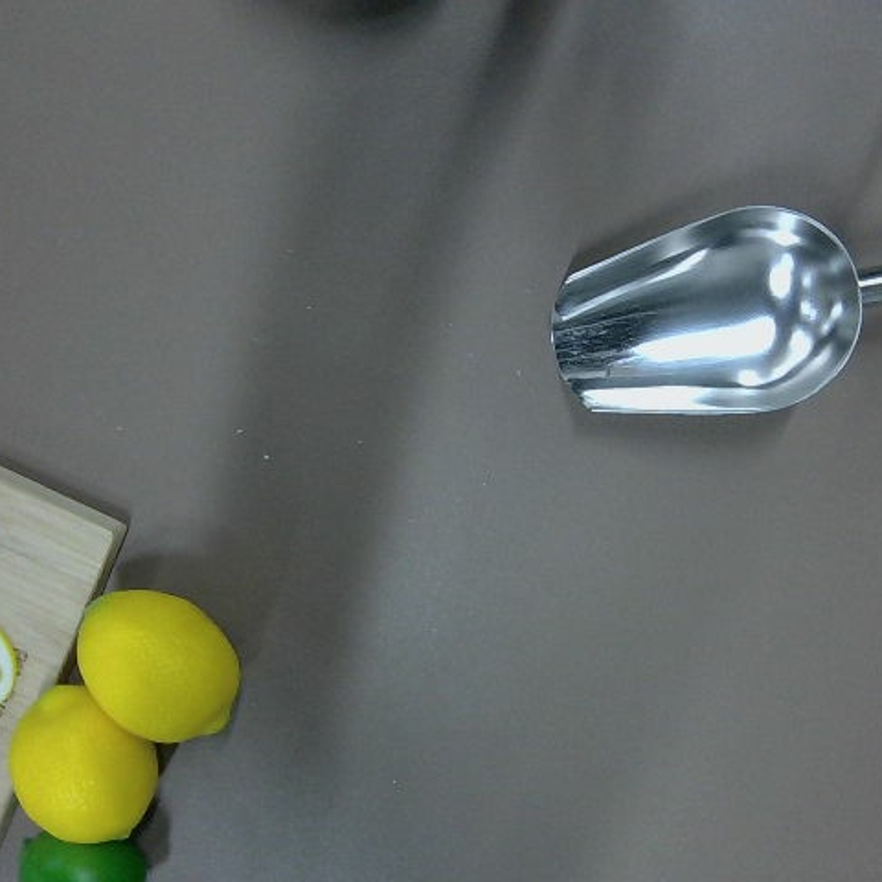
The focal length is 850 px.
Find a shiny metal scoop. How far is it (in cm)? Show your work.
Location: (728, 313)
Edges: (780, 208), (839, 372)
Size in pixels = √((839 - 780)² + (372 - 208)²) = 174 px
True size ≈ 8.3 cm
Distance = focal length · true size / size in pixels = 850 · 8.3 / 174 = 40.5 cm
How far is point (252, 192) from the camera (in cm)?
43.9
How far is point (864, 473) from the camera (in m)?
0.46
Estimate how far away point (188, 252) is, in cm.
44.4
